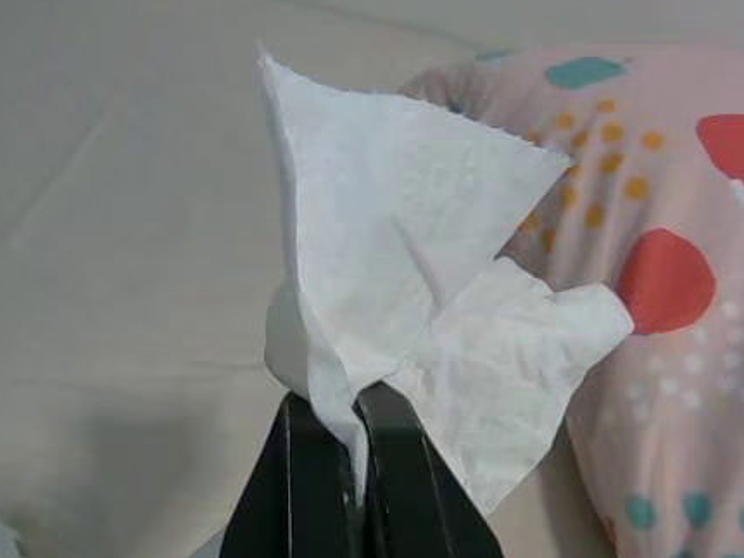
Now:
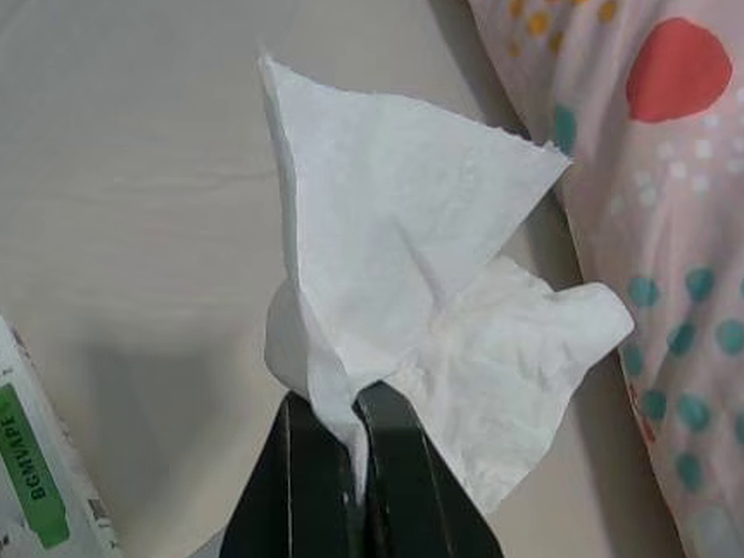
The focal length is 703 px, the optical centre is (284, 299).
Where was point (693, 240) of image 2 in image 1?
[687, 462]
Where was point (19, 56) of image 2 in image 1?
[42, 238]
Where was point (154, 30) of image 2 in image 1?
[169, 211]
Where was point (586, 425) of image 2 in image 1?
out of view
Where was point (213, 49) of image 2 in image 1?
[223, 230]
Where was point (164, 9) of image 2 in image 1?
[179, 190]
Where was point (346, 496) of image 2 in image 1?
on the gripper
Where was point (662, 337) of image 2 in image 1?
out of view
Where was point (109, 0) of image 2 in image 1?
[128, 182]
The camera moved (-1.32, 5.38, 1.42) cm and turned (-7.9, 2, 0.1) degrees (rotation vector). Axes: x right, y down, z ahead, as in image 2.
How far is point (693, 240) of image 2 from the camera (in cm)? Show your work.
In image 1: (687, 462)
Lens distortion: small
Without the rotation = (687, 462) rotated by (7.9, -2, -0.1) degrees = (647, 360)
Parallax in y = 360 - 240 = 120 px
Pixels from centre = 360 - 299 = 61 px
Depth = (focal length * move down - pixels from centre * move ahead) / parallax = (703 * 5.38 - 61 * 1.42) / 120 = (3782.14 - 86.62) / 120 = 3695.52 / 120 = 30.8 cm
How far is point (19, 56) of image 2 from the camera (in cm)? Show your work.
In image 1: (42, 238)
Lens distortion: small
Without the rotation = (42, 238) rotated by (7.9, -2, -0.1) degrees = (8, 138)
Parallax in y = 138 - 56 = 82 px
Pixels from centre = 138 - 299 = -161 px
Depth = (focal length * move down - pixels from centre * move ahead) / parallax = (703 * 5.38 - (-161) * 1.42) / 82 = (3782.14 - (-228.62)) / 82 = 4010.76 / 82 = 48.9 cm
